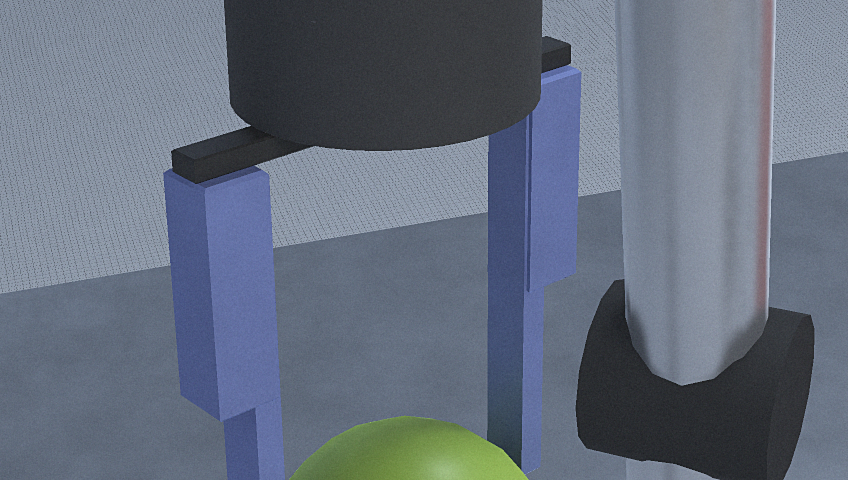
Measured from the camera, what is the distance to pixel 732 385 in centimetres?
74.3

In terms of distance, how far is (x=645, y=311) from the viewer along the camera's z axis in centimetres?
73.9

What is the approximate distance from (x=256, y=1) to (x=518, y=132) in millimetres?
94

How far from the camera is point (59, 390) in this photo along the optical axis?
3.750 ft

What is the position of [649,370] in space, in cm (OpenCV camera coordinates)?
(9.5, 5.5, 75.6)

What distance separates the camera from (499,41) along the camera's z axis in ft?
1.324

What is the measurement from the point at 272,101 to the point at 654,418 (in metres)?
0.388

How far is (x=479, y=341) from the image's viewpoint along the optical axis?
3.860ft

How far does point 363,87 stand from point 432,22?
2.1 cm

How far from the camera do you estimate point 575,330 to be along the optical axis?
118.4 cm

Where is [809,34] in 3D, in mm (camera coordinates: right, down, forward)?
(689, -367, 3210)

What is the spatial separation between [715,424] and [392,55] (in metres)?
0.393

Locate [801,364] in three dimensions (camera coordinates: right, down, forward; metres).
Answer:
(0.163, 0.054, 0.776)

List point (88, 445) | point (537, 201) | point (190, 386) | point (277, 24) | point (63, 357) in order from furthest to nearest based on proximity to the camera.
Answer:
point (63, 357) > point (88, 445) > point (537, 201) > point (190, 386) > point (277, 24)

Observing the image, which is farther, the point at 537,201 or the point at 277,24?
the point at 537,201

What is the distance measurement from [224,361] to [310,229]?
2.224 metres

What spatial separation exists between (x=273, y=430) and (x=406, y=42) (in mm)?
106

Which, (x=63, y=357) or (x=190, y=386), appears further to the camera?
(x=63, y=357)

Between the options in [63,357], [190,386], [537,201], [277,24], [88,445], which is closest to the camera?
[277,24]

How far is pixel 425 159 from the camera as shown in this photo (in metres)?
2.827

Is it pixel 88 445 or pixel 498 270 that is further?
pixel 88 445

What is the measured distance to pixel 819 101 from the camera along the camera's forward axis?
9.723ft

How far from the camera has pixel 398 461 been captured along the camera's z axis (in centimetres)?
46.6
